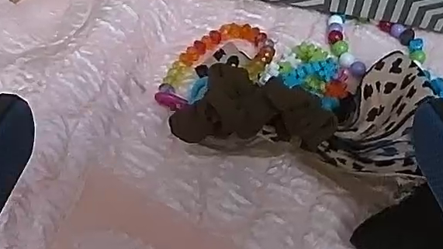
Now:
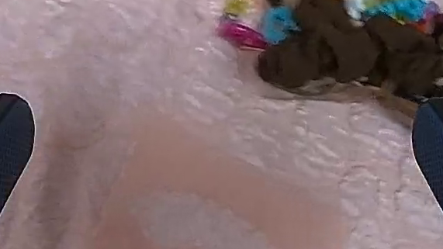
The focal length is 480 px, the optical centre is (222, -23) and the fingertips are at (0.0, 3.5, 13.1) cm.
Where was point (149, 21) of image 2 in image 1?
[94, 93]
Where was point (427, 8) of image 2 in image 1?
[348, 68]
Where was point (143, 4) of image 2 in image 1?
[90, 79]
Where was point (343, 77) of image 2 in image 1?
[248, 135]
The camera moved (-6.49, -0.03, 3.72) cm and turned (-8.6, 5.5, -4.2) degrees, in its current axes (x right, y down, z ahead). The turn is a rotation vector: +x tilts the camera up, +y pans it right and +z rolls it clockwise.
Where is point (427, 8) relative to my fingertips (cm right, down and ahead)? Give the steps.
Same point in image 1: (348, 68)
Lens distortion: too large to triangulate
Estimated depth ≈ 24.9 cm
Right of the camera ≈ 11.4 cm
Down from the camera ≈ 1.7 cm
From the fingertips = (right, down, depth) - fingertips = (11.4, 1.7, 24.9) - (0.0, 3.5, 13.1) = (11.4, -1.8, 11.8) cm
Between the fingers? no
